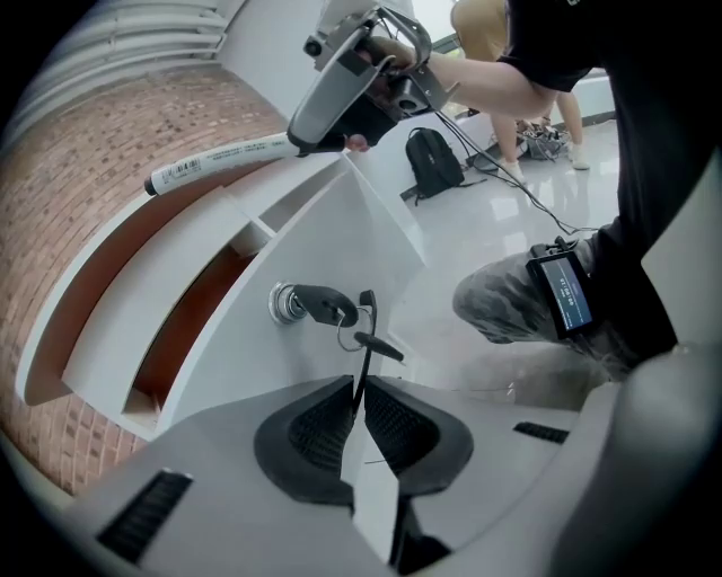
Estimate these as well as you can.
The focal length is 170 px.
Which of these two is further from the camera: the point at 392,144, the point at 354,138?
the point at 392,144
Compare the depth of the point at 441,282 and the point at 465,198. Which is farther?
the point at 465,198
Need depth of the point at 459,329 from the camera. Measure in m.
0.574 m
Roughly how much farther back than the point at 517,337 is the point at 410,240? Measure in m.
0.575 m
